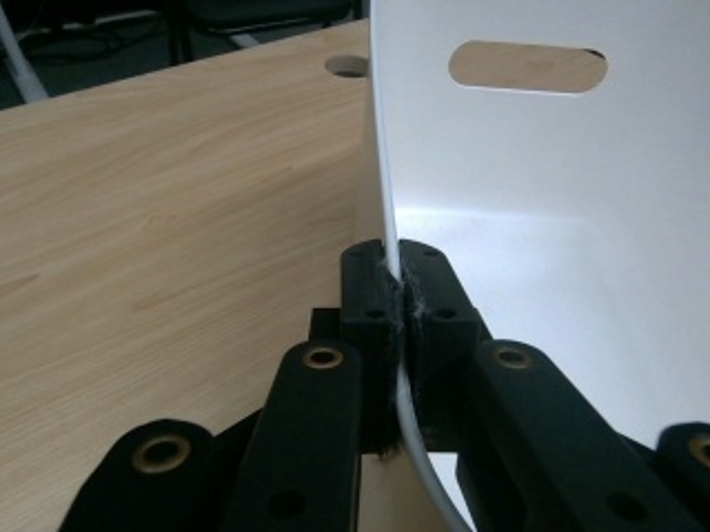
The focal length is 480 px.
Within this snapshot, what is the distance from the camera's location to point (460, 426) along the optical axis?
0.267 ft

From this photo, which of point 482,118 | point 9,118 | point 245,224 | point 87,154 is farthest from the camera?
point 9,118

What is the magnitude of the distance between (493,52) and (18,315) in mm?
492

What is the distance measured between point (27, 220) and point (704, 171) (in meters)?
0.39

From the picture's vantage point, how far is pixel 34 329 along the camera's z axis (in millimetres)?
244

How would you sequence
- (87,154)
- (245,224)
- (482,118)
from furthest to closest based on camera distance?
1. (87,154)
2. (245,224)
3. (482,118)

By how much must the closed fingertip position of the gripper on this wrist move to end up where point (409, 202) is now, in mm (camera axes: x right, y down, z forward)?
(27, -47, 188)

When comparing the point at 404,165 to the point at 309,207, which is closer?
the point at 404,165

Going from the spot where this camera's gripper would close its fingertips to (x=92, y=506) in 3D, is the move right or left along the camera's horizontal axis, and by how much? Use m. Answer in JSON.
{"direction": "left", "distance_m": 0.035}

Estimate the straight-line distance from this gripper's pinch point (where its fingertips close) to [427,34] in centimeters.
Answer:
17.9

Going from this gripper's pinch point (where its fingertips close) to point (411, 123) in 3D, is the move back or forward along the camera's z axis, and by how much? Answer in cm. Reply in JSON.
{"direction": "forward", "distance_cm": 15.8}

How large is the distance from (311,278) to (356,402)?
0.22 metres

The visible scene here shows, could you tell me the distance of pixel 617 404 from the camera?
0.763 feet

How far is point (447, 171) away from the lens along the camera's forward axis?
0.29 meters

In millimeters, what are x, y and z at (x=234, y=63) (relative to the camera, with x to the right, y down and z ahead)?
(-117, -196, 461)

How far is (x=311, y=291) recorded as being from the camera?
0.900 feet

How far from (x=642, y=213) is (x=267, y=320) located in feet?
0.73

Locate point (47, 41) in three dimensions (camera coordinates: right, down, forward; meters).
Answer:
(-1.168, -0.857, 1.791)

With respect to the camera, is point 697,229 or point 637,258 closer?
point 697,229

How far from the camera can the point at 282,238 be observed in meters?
0.30

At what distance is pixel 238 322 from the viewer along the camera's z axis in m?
0.26

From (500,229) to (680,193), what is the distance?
0.10 m

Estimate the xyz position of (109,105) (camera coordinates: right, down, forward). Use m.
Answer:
(-0.204, -0.134, 0.395)

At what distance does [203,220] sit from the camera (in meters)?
0.31

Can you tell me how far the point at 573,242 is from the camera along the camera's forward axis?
0.30 m
